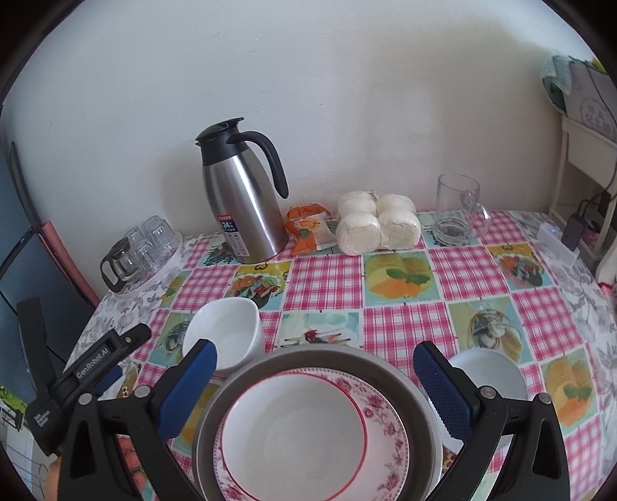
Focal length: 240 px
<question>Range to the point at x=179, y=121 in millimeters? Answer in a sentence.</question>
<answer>The point at x=179, y=121 has a depth from the camera of 428 millimeters.</answer>
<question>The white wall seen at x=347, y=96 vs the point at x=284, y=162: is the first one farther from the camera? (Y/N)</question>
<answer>N</answer>
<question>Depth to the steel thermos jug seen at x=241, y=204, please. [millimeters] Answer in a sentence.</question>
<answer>The z-distance from the camera to the steel thermos jug seen at x=241, y=204 is 390 millimeters.</answer>
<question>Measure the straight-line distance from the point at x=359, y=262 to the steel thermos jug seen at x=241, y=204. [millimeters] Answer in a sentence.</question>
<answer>Going straight from the point at x=359, y=262 to the steel thermos jug seen at x=241, y=204 covers 230 millimeters.</answer>
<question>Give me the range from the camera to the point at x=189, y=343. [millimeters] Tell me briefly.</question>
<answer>The point at x=189, y=343 sits 277 millimeters from the camera.</answer>
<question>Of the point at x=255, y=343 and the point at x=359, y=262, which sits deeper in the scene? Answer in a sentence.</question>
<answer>From the camera's viewpoint, the farther of the point at x=255, y=343 and the point at x=359, y=262 is the point at x=359, y=262.</answer>
